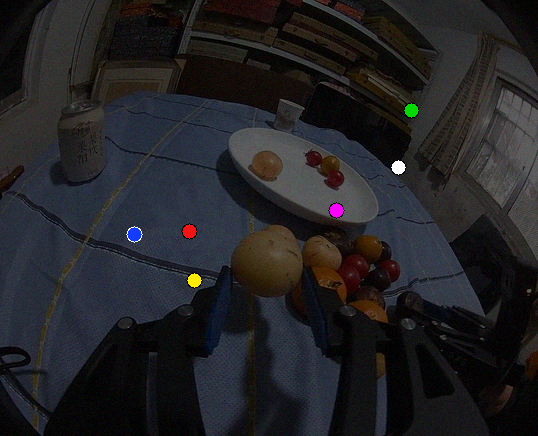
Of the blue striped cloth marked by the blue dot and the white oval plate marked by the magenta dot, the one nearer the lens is the blue striped cloth.
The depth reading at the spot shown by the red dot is 187mm.
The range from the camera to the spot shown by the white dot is 1601mm.
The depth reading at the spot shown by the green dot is 1247mm.
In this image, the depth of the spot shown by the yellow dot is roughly 153mm.
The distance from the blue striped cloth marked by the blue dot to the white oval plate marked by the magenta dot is 260mm.
